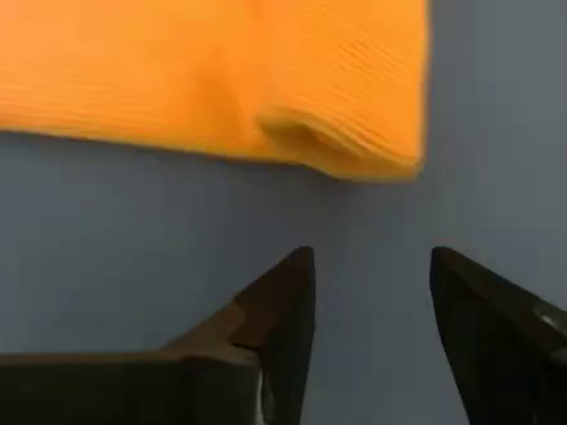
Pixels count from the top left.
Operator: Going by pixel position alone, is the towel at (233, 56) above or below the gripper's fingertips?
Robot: Above.
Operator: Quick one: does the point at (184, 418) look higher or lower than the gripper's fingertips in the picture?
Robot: Lower.
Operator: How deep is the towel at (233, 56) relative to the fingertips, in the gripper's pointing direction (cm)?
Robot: 3.5 centimetres.
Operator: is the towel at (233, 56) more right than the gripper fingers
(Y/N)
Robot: N.
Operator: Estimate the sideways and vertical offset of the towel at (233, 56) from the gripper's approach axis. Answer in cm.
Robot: 4.0 centimetres left; 5.2 centimetres up.
